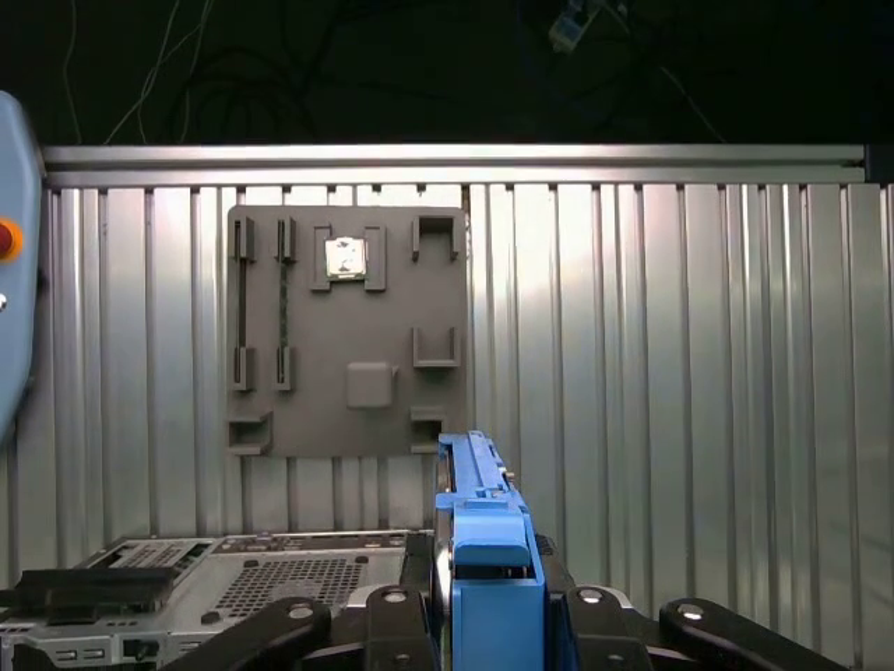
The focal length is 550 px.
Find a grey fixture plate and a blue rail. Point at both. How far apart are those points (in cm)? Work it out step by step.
Grey fixture plate: at (348, 336), depth ≈ 48.0 cm
Blue rail: at (484, 545), depth ≈ 12.6 cm
Offset in the image plane ≈ 10.8 cm
Depth offset = 48.0 − 12.6 = 35.4 cm
Distance = √(offset in the image plane² + depth offset²) = √(10.8² + 35.4²) = 37.0 cm
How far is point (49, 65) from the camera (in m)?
1.303
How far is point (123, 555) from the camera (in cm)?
42.9
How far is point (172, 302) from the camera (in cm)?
48.3
